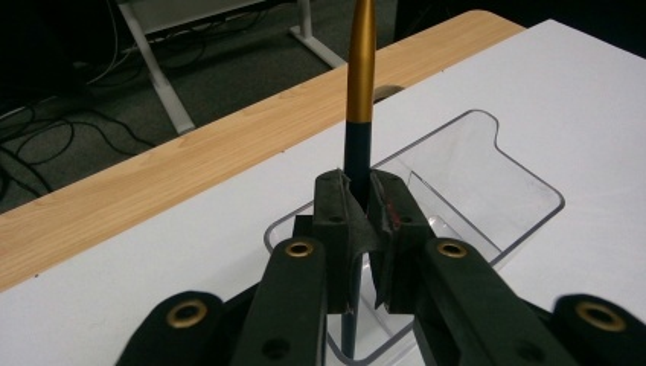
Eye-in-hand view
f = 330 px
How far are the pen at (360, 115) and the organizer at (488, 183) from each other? 4.3 inches
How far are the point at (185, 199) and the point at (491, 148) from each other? 9.7 inches
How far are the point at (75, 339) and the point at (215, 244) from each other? 3.9 inches
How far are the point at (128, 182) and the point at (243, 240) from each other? 5.7 inches
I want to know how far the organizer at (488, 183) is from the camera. 7.1 inches
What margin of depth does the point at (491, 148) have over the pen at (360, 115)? 2.5 inches
